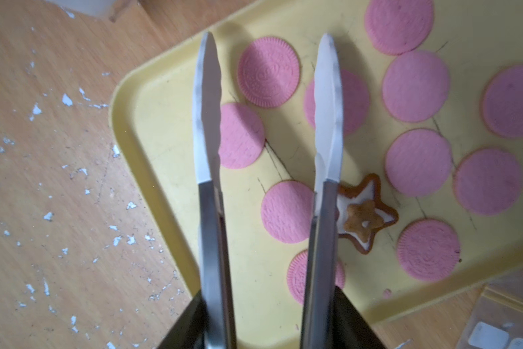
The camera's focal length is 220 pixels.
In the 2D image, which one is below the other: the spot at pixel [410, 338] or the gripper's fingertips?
The spot at pixel [410, 338].
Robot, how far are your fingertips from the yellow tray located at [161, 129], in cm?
About 12.8 centimetres.
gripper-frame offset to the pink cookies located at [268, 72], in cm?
Right: 0.2 centimetres, up: 7.6 centimetres, forward: 10.2 centimetres.
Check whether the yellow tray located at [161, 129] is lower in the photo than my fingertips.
No.
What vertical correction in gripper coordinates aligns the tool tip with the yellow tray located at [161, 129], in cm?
Up: 4.1 centimetres.
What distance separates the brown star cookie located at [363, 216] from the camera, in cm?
About 14.4 centimetres.
